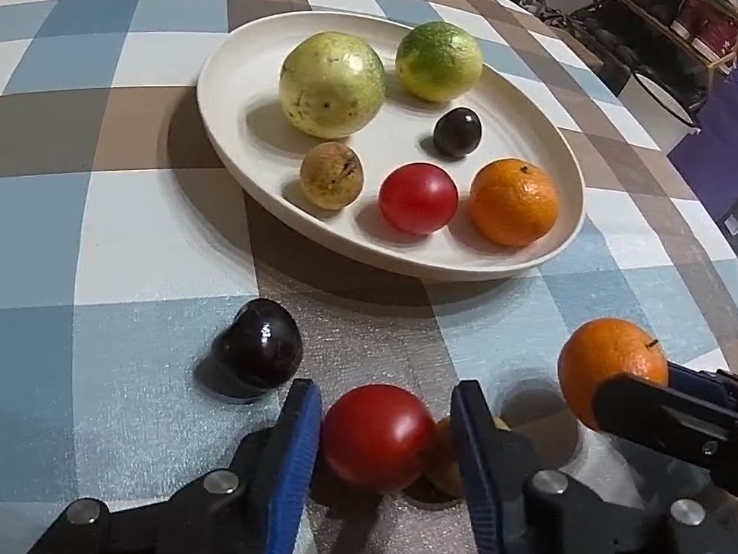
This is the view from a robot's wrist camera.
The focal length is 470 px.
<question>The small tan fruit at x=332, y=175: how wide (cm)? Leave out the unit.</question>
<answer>2.4</answer>
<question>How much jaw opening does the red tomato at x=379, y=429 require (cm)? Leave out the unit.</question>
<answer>2.8</answer>
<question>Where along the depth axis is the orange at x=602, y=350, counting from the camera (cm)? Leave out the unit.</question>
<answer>13.7</answer>
